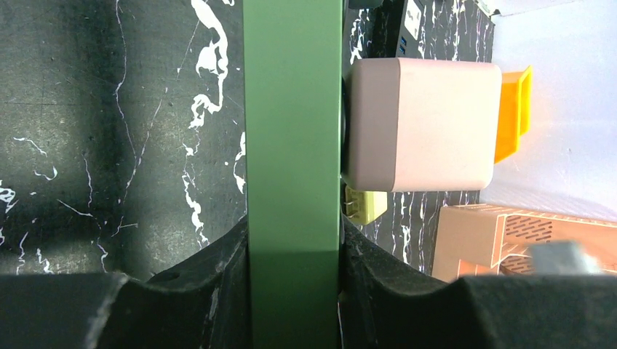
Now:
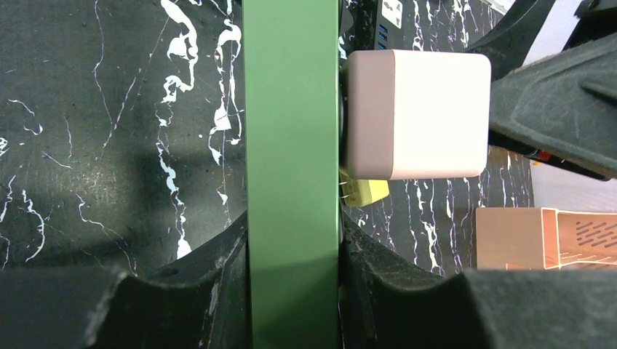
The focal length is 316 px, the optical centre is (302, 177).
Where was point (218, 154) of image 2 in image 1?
[242, 181]
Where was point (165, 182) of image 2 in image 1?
[190, 219]
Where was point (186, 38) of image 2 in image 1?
[216, 47]
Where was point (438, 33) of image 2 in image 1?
[437, 36]
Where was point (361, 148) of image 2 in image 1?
moved
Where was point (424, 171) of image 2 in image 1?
moved
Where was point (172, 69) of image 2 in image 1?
[200, 86]
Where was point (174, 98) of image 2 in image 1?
[201, 122]
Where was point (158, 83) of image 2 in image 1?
[185, 105]
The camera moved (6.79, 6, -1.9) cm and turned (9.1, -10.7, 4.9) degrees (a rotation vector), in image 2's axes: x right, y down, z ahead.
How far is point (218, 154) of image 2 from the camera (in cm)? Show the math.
Match in image 1: (242, 181)
Lens distortion: small
Corrected for the turn = (242, 181) rotated by (-9.1, 10.7, -4.9) degrees = (304, 234)
Parallax in x = 304 - 218 = 86 px
Pixels from centre = 304 - 302 = 2 px
Depth = (focal length * move right - pixels from centre * move ahead) / parallax = (316 * 6.79 - 2 * (-1.9)) / 86 = (2145.64 - (-3.8)) / 86 = 2149.44 / 86 = 25.0 cm
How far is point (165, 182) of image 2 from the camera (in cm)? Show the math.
Match in image 1: (190, 219)
Lens distortion: small
Corrected for the turn = (190, 219) rotated by (-9.1, 10.7, -4.9) degrees = (256, 275)
Parallax in y = 275 - 182 = 93 px
Pixels from centre = 275 - 177 = 98 px
Depth = (focal length * move down - pixels from centre * move ahead) / parallax = (316 * 6 - 98 * (-1.9)) / 93 = (1896 - (-186.2)) / 93 = 2082.2 / 93 = 22.4 cm
